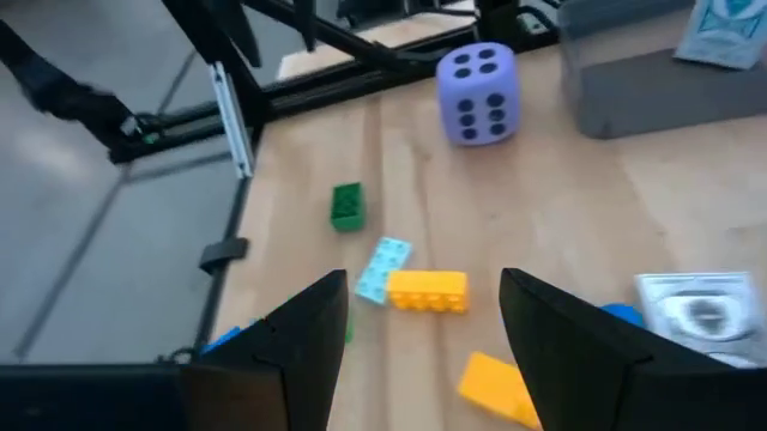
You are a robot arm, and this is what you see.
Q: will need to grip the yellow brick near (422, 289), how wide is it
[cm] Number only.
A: 3.3
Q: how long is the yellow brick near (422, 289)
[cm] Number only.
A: 6.4
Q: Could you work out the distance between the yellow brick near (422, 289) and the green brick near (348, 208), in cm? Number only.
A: 13.4
